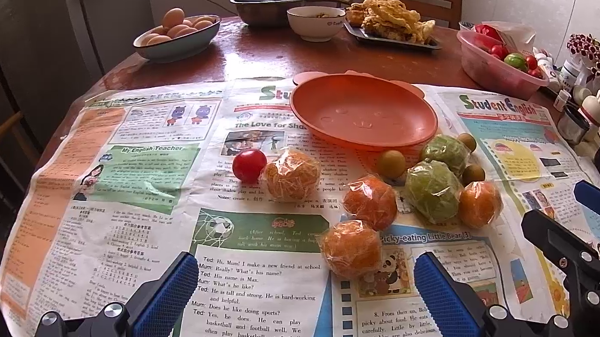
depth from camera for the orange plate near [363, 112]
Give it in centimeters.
29.0
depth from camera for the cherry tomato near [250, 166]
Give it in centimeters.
21.0
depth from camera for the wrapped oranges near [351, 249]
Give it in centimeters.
15.3
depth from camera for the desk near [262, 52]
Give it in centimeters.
41.8
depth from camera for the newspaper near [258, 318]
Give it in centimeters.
15.1
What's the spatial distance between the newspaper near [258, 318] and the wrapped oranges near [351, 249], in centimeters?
7.4
